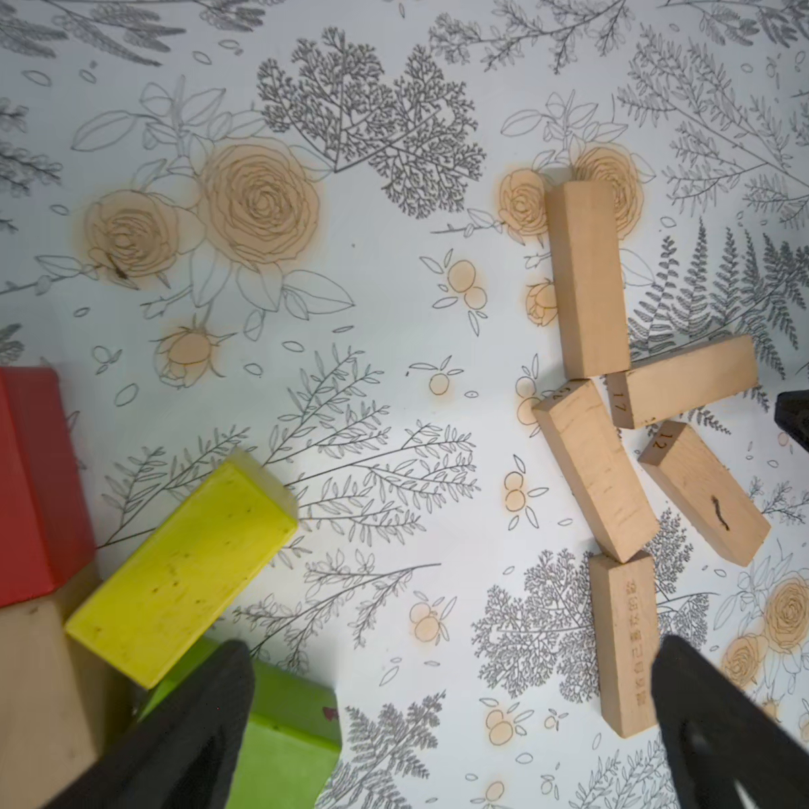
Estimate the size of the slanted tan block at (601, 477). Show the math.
Real size ≈ 7.7 cm
Endpoints: (560, 389), (636, 552)
Apparent size = √((636 - 560)² + (552 - 389)²) = 180 px
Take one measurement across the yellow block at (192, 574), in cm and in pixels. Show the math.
Real size ≈ 2.9 cm
Endpoints: (151, 536), (226, 607)
Apparent size = √((226 - 151)² + (607 - 536)²) = 103 px
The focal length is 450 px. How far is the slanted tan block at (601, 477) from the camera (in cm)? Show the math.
Distance from the camera = focal length · real size / apparent size = 450 · 7.7 / 180 = 19.2 cm
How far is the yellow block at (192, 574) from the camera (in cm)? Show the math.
Distance from the camera = focal length · real size / apparent size = 450 · 2.9 / 103 = 12.7 cm
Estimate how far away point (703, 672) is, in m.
0.08
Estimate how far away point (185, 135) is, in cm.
15.2
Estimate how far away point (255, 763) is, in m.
0.14
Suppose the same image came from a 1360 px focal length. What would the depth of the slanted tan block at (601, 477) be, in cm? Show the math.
Distance from the camera = focal length · real size / apparent size = 1360 · 7.7 / 180 = 58.2 cm
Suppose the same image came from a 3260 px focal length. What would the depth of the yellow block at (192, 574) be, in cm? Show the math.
Distance from the camera = focal length · real size / apparent size = 3260 · 2.9 / 103 = 91.8 cm
